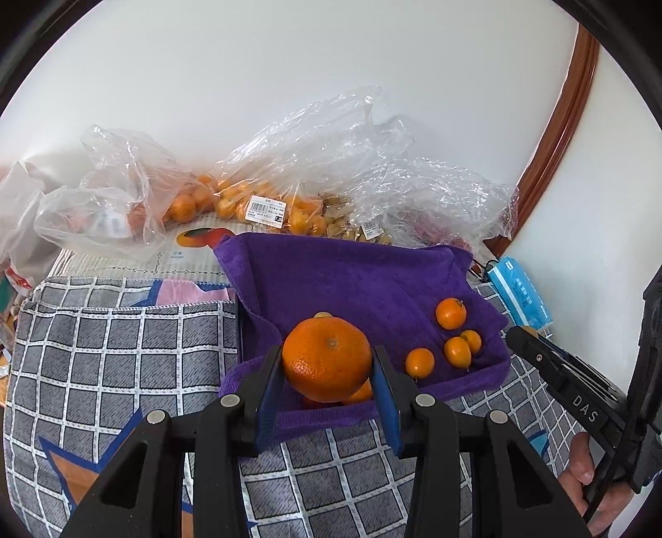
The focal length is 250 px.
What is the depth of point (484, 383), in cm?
24.9
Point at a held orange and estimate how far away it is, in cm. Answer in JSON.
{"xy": [327, 358], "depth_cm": 9.9}
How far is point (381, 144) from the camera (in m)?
0.355
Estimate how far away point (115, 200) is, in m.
0.164
